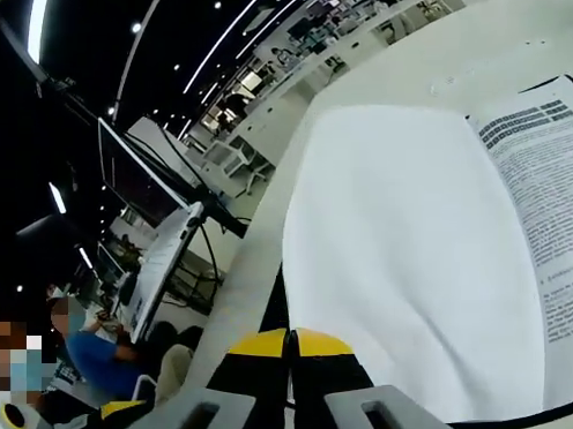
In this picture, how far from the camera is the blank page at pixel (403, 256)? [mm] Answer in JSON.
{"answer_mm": 183}

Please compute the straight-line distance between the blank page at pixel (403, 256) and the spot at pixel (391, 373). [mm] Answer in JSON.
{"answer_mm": 94}

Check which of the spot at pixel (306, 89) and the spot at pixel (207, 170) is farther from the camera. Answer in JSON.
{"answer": "spot at pixel (207, 170)"}

